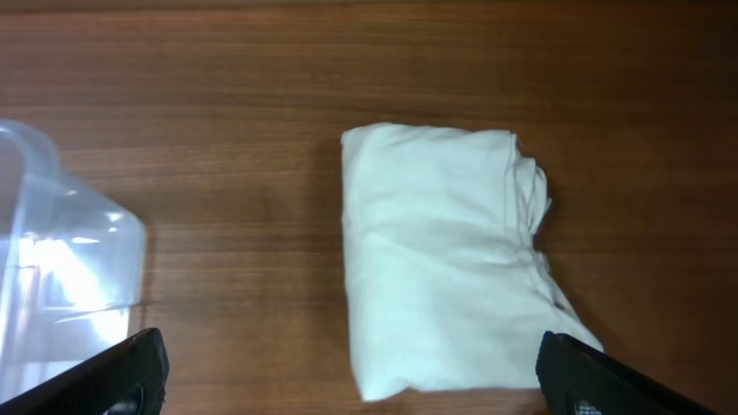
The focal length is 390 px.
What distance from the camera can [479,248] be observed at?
10.29 inches

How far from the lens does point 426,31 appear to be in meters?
0.371

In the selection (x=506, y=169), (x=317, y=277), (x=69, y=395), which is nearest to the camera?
(x=69, y=395)

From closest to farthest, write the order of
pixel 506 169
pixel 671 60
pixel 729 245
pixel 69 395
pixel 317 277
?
1. pixel 69 395
2. pixel 506 169
3. pixel 317 277
4. pixel 729 245
5. pixel 671 60

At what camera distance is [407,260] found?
25.2 centimetres

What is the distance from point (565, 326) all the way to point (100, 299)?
33.7 cm

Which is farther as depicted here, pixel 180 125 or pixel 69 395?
pixel 180 125

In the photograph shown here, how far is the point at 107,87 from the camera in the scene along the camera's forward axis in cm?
33.9

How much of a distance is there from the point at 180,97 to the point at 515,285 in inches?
12.41

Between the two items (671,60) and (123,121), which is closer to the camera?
(123,121)

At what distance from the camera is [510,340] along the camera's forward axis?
24.1 centimetres

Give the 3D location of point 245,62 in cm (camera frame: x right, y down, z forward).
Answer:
(-11.4, -13.3, 35.2)

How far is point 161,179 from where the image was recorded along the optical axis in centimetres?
32.2

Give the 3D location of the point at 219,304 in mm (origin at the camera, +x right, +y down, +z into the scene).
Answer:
(-117, 76, 301)

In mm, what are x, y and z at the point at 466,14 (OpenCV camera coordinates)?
(96, -189, 378)

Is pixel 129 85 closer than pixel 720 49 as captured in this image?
Yes

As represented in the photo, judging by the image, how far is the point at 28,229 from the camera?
18.1 centimetres

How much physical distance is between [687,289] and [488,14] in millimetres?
303

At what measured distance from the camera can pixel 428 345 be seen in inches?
9.47

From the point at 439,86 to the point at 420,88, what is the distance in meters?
0.018

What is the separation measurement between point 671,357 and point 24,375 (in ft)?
1.412

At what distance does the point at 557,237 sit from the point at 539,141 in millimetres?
88

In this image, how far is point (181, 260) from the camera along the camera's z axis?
0.307m
